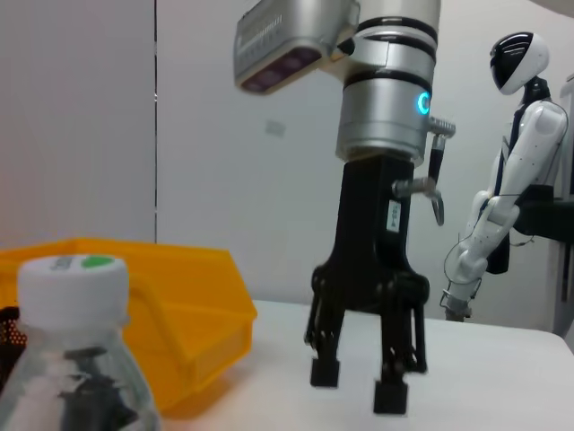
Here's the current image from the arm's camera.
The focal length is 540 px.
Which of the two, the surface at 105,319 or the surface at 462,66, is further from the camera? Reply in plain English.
It's the surface at 462,66.
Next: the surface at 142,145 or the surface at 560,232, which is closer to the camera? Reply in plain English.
Looks like the surface at 142,145.
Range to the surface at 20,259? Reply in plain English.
Estimated at 51.4 centimetres.
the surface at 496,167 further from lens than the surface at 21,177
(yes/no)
Yes
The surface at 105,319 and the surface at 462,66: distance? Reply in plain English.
Just about 252.6 centimetres.
